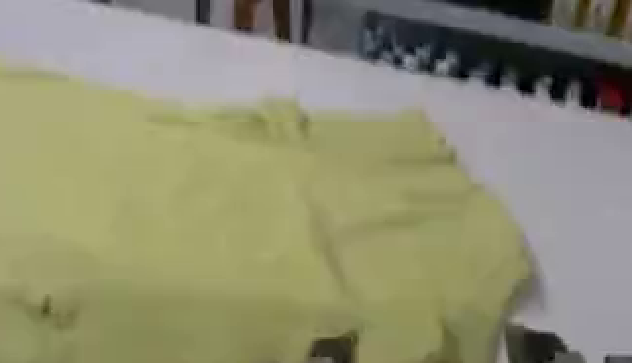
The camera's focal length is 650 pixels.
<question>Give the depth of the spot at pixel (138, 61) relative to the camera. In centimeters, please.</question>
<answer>63.9</answer>
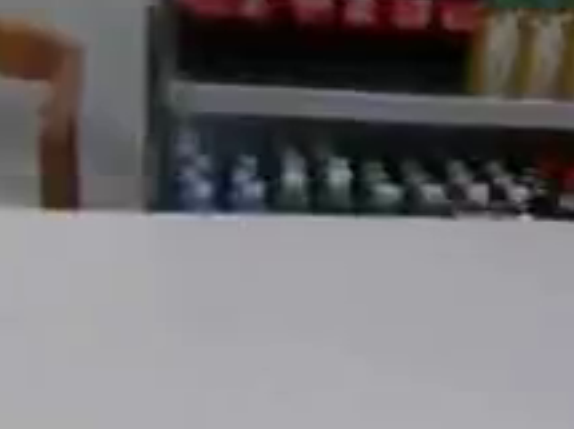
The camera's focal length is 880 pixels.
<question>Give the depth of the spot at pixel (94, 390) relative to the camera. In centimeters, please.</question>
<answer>37.8</answer>
